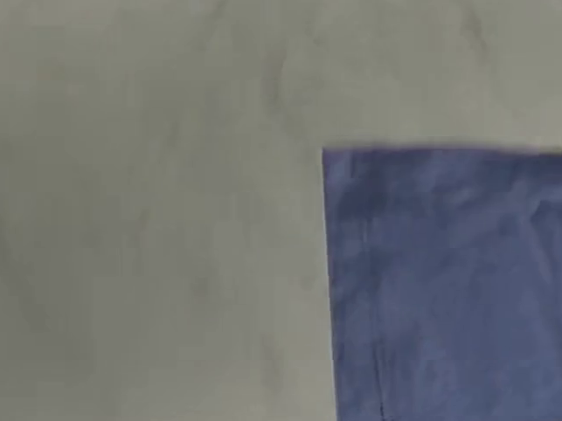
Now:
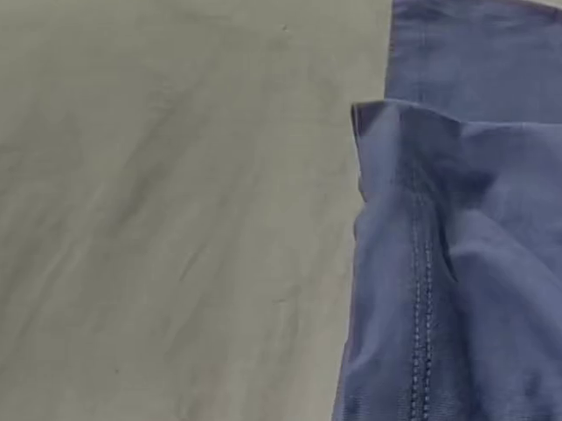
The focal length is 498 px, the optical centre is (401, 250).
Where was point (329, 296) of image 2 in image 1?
out of view
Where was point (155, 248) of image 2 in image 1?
out of view
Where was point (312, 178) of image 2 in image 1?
out of view
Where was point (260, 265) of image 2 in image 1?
out of view
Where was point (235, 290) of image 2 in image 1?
out of view
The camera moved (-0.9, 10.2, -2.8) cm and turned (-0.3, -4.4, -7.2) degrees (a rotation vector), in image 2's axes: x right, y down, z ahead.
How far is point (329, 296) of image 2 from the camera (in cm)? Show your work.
Match in image 1: out of view, so can't triangulate
Estimated depth ≈ 14.2 cm
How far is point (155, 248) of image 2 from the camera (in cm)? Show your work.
Match in image 1: out of view, so can't triangulate
Estimated depth ≈ 14.5 cm
